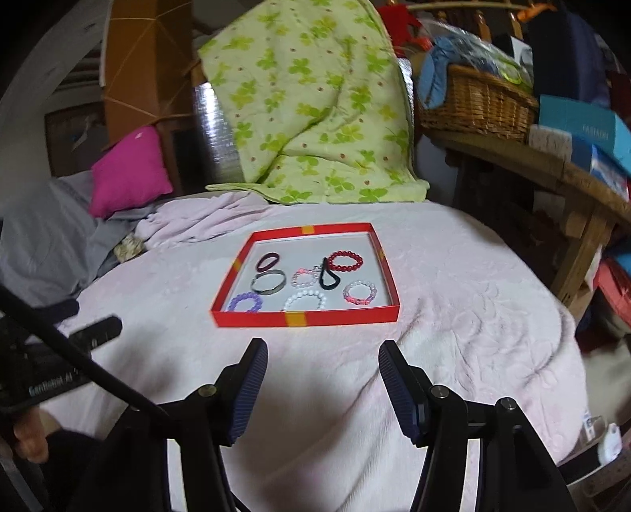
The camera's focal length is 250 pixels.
Relative to pixel (x=431, y=378), pixel (x=479, y=178) is further back by 0.698 m.
Pixel (x=143, y=253) appears at a camera distance of 0.694 m.
Of pixel (x=293, y=188) and pixel (x=439, y=408), the camera is farther from pixel (x=293, y=188).
In the real scene, pixel (x=439, y=408) and pixel (x=299, y=477) are separated by 0.192 m, point to point.
The 3D distance between pixel (x=479, y=178) and pixel (x=293, y=188) comes to 0.855 m.
In camera coordinates, pixel (x=299, y=477) has a depth of 0.159 m.
